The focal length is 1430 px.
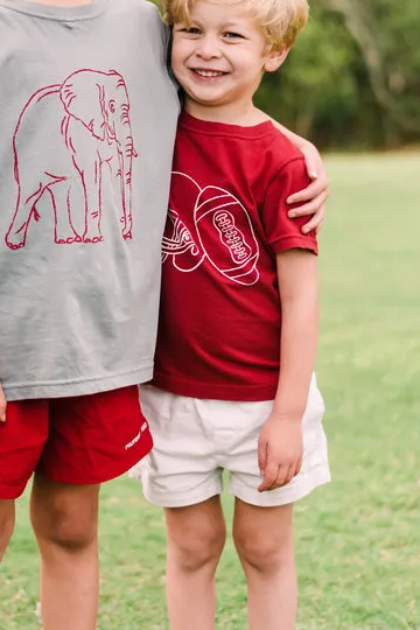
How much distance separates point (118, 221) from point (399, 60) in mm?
16071

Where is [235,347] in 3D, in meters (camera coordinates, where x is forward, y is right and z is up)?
(2.57, 0.04, -0.06)

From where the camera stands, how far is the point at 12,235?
234cm

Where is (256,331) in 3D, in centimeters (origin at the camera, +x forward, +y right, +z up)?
(258, 8, -3)

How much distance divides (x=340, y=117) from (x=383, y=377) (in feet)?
44.0

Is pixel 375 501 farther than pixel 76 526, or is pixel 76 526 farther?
pixel 375 501

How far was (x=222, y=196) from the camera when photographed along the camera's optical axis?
2535 mm

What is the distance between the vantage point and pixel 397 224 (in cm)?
909

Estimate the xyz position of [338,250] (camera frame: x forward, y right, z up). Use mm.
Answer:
(8167, 733, 370)

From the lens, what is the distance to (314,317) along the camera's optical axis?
254 cm

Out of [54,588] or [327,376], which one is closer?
[54,588]

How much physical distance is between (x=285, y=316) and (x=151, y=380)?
0.27 metres

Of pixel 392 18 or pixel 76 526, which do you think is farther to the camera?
pixel 392 18

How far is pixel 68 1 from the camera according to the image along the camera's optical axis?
241cm

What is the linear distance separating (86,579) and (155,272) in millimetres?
564

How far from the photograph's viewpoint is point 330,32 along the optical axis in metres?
17.4

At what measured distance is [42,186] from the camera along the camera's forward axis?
235 cm

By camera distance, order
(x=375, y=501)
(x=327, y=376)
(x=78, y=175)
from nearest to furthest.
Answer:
1. (x=78, y=175)
2. (x=375, y=501)
3. (x=327, y=376)

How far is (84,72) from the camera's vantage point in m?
2.38

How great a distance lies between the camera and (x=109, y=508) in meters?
4.07

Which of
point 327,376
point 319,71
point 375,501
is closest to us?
point 375,501

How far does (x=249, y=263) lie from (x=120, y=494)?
1788 millimetres

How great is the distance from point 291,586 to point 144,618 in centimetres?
69
